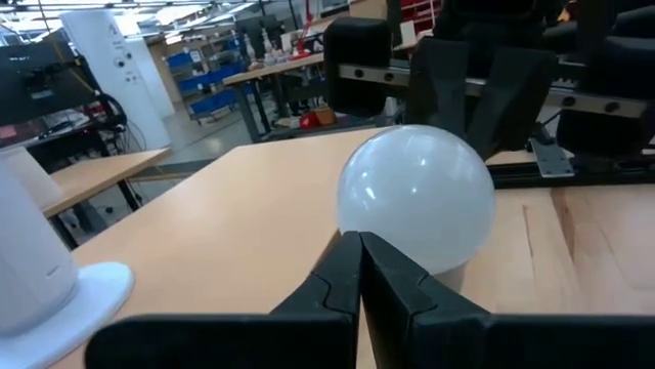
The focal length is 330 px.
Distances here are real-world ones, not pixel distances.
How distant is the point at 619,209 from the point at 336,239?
0.435m

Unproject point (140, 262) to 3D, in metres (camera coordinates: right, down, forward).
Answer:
(-0.402, 0.160, 0.698)

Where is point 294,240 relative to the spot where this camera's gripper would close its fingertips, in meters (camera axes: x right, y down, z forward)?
(-0.078, 0.080, 0.516)

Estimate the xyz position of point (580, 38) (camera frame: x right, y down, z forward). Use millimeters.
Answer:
(366, -217, 479)

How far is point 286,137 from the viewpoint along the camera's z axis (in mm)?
2698

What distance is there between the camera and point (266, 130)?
308.6cm

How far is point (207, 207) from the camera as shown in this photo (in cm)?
88.1

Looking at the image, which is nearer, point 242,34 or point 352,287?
point 352,287

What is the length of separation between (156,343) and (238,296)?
1.722 feet

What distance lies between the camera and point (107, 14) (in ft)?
14.010

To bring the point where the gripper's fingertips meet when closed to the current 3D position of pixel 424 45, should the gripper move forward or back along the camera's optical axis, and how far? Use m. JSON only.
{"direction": "forward", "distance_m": 0.071}

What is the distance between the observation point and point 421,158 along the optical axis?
0.388 ft

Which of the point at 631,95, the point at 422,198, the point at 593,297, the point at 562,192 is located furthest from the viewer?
the point at 562,192

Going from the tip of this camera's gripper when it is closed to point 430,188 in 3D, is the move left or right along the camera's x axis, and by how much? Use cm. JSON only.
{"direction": "right", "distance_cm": 2.4}

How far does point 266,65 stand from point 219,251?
216.4 centimetres

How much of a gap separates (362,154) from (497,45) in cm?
11.4

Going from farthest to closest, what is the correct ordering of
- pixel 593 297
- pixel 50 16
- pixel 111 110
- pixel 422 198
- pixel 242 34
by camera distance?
pixel 50 16 → pixel 242 34 → pixel 111 110 → pixel 593 297 → pixel 422 198

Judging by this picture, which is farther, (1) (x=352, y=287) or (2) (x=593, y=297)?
(2) (x=593, y=297)

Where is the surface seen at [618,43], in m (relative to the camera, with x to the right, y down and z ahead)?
(0.148, -0.074, 0.169)

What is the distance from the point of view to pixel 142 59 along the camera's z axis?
488.6 cm

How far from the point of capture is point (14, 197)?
0.517m

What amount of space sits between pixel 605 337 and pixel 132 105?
17.548 ft

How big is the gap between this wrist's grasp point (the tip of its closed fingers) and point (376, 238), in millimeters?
12

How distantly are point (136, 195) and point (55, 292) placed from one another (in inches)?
85.53

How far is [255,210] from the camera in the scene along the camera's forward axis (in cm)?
78.6

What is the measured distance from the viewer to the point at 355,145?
1.028 m

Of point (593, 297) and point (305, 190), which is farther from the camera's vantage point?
point (305, 190)
